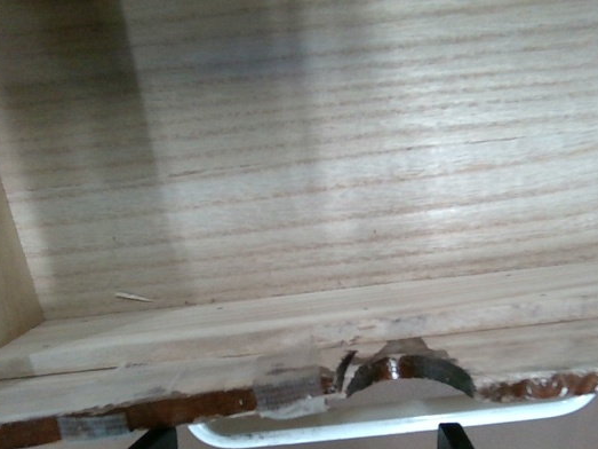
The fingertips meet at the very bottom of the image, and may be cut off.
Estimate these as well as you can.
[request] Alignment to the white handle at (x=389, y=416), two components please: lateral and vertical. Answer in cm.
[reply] right 3.2cm, up 0.5cm
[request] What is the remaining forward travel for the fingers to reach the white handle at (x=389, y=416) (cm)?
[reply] approximately 1.7cm
